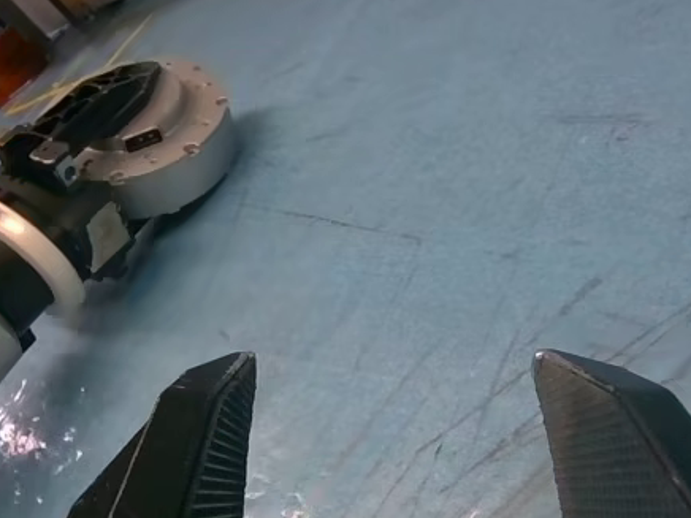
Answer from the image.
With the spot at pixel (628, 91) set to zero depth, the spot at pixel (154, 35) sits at 391 millimetres.
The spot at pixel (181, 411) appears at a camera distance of 77 millimetres.
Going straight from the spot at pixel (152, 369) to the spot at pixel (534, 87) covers 173 millimetres.
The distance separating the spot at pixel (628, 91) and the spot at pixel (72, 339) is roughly 250 millimetres.
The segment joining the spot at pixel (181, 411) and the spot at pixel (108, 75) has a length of 256 millimetres.
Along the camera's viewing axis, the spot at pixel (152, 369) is 239 millimetres out.
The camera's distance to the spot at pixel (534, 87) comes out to 222 millimetres.
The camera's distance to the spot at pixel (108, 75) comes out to 293 millimetres.
